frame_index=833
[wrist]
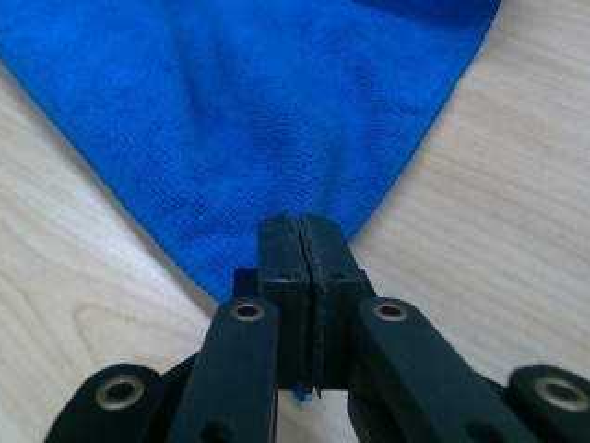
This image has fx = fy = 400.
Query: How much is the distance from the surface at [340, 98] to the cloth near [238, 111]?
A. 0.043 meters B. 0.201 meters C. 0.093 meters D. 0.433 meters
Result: A.
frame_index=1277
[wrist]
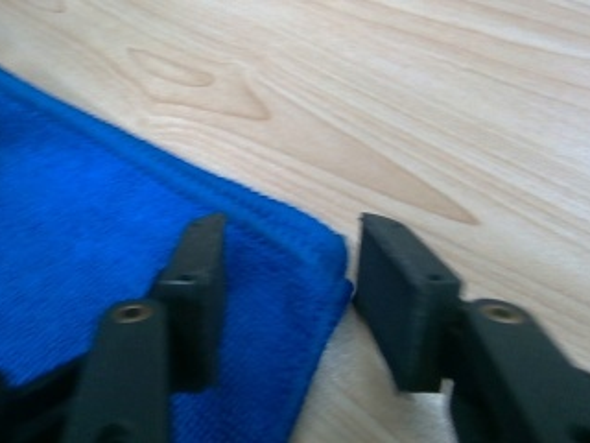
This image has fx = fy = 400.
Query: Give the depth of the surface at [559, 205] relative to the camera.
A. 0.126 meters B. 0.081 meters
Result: A.
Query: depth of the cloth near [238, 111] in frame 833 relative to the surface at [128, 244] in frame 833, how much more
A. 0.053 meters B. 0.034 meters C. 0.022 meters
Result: C.
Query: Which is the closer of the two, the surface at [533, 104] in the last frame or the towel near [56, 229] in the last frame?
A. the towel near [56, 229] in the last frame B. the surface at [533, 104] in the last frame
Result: A.
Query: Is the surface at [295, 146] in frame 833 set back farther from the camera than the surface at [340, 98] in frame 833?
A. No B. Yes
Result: A.
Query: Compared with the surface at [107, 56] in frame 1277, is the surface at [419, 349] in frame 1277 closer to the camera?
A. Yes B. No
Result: A.
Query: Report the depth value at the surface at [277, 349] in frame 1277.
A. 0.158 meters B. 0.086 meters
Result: B.
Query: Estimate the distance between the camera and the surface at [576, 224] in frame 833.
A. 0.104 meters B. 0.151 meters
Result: B.
